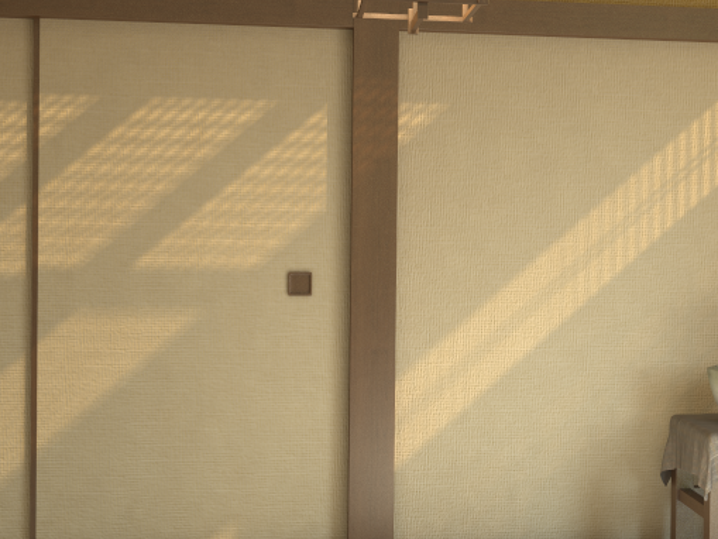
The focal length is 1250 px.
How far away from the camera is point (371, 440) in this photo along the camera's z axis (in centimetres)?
531

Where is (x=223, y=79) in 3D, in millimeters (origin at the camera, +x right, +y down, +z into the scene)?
(-560, -794, 5303)

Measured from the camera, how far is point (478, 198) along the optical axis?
5368 millimetres

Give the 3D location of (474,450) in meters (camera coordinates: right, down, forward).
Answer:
(0.50, 0.78, 5.41)

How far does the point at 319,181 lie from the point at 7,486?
179 centimetres

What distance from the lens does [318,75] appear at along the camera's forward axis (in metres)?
5.32

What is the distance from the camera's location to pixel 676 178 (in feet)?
17.7

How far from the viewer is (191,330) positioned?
17.5 ft

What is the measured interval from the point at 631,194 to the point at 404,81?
3.64 ft

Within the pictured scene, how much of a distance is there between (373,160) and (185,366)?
1161 mm

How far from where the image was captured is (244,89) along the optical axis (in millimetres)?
5309

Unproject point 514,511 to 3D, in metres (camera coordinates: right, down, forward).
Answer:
(0.68, 1.05, 5.43)

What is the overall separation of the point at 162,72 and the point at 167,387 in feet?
4.29

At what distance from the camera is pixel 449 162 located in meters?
5.36

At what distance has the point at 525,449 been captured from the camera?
17.8 feet

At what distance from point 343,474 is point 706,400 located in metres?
1.63

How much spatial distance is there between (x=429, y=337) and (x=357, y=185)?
0.72 meters

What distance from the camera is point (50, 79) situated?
17.3ft
